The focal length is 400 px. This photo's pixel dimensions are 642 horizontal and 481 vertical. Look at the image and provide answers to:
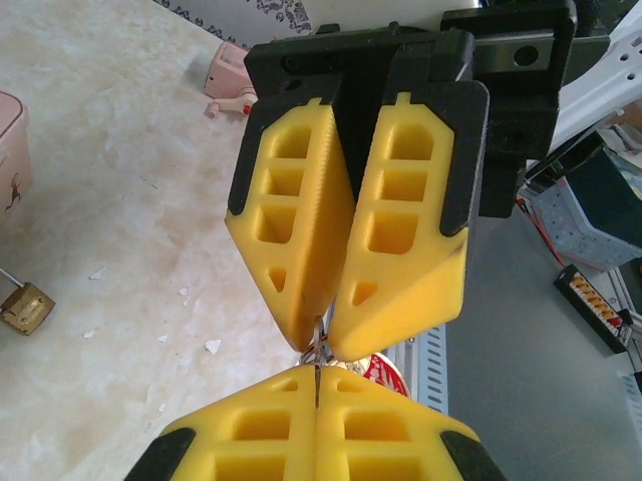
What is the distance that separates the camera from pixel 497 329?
0.530m

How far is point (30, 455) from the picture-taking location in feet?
0.830

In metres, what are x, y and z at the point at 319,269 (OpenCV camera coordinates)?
(0.001, 0.007, 0.106)

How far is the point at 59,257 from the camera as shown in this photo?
0.327 meters

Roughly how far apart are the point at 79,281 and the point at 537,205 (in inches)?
31.21

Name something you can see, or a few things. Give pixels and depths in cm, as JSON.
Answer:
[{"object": "key", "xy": [318, 346], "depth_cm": 10.0}]

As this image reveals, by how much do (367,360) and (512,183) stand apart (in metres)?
0.262

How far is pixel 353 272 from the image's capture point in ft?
0.295

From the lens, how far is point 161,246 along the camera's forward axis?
0.375 meters

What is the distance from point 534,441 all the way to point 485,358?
103mm

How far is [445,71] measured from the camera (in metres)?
0.097

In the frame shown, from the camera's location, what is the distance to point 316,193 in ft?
0.332

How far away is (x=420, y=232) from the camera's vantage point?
8.7 cm

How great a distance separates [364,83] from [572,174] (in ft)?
2.586

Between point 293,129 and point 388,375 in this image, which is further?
point 388,375

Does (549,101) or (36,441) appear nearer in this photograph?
(549,101)

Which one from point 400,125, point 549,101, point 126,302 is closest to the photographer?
point 400,125

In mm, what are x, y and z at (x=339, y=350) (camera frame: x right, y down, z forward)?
(6, 24, 89)
